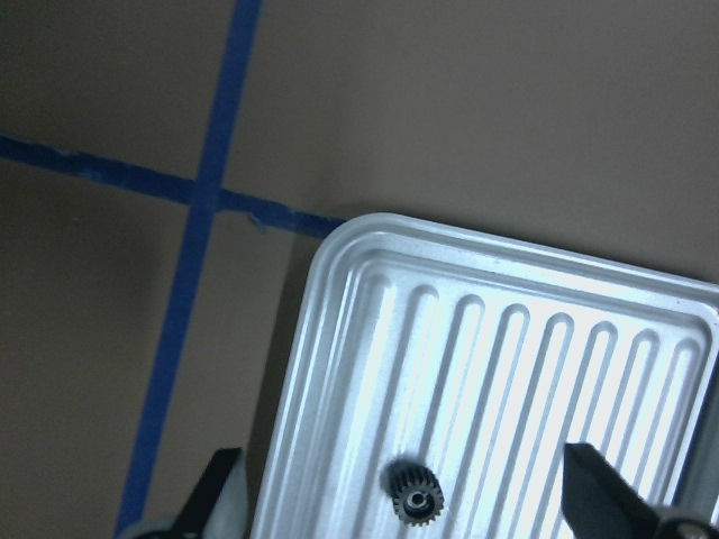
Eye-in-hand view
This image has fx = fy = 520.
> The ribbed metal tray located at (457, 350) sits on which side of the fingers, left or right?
I'm going with right.
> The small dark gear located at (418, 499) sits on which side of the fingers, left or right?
I'm going with right.
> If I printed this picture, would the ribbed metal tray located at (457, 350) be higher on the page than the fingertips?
Yes.
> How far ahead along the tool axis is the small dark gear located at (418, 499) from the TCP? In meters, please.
Close to 0.06 m.
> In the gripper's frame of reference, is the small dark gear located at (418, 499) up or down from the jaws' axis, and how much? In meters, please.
Move the gripper 0.05 m down.
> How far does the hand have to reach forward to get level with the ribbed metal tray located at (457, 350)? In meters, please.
Roughly 0.07 m.
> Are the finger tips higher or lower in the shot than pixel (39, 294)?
In the shot, the finger tips appear lower than pixel (39, 294).
